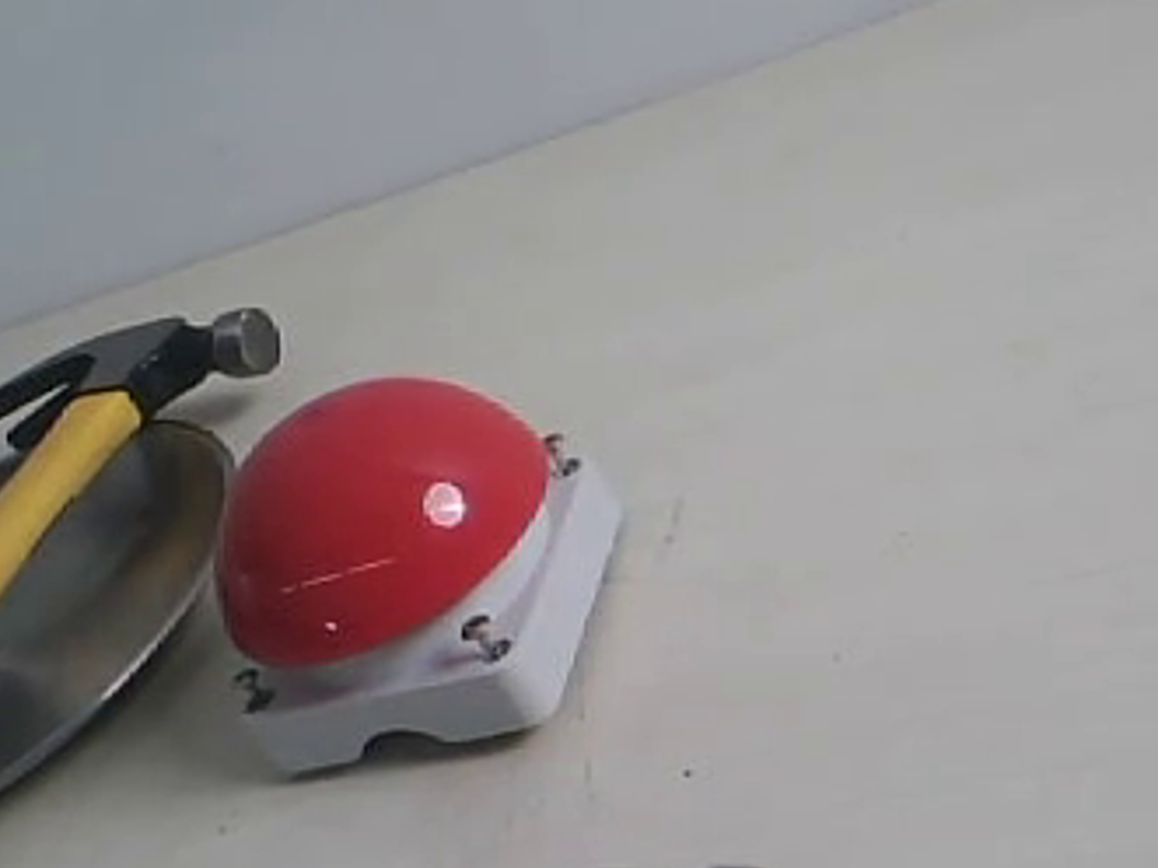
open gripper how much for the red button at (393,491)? approximately 3.4in
